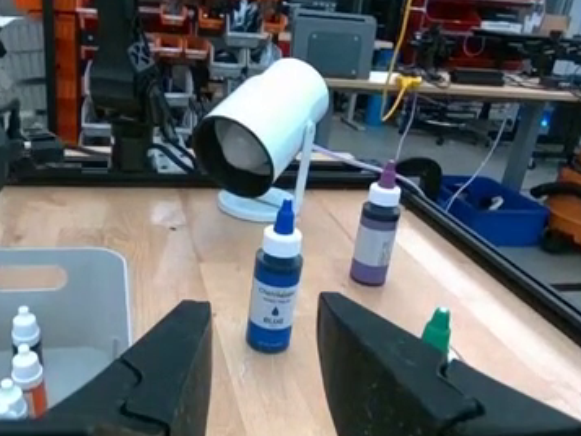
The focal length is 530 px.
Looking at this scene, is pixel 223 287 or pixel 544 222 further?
pixel 544 222

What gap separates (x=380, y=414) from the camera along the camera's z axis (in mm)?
78

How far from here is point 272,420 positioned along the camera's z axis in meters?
0.32

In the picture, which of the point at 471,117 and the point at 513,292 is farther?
the point at 471,117

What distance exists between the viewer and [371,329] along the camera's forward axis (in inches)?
3.48

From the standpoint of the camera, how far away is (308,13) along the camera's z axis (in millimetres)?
2042

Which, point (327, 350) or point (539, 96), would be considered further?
point (539, 96)

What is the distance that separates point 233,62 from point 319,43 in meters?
0.34

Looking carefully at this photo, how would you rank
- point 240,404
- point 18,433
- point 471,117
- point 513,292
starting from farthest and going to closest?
point 471,117, point 513,292, point 240,404, point 18,433

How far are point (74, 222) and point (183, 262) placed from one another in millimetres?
140

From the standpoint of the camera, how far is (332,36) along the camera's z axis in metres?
2.07

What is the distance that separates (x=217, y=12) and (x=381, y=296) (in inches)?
69.58

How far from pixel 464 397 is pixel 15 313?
1.126 ft

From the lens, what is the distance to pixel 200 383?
79mm

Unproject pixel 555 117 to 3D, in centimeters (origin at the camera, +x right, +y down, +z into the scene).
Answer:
(171.2, -65.5, 372.5)

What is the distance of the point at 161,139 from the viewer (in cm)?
68.1

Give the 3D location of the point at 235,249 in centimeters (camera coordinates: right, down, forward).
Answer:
(-5.7, 3.2, 52.9)

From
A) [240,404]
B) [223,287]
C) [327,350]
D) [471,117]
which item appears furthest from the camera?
[471,117]

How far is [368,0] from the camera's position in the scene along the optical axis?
360.4 centimetres

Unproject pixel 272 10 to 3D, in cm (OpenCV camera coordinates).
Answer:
(-7.4, -79.1, 202.3)

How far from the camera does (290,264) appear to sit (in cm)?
36.0

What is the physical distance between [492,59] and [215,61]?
2.13 m

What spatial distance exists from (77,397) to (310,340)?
355mm
